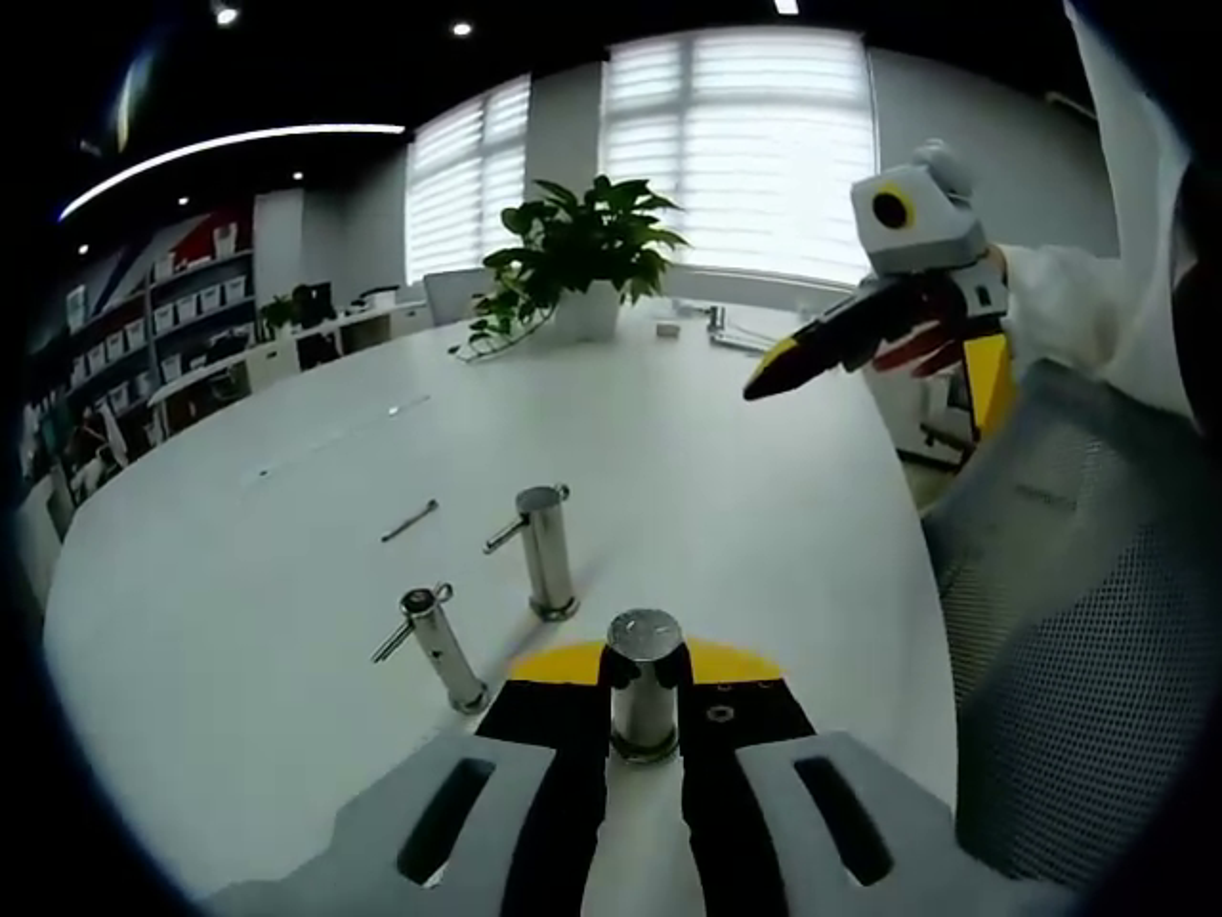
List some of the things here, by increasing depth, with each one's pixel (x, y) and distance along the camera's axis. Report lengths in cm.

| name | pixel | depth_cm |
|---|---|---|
| green potted plant | [575, 260] | 69.6 |
| white window blind | [466, 165] | 255.5 |

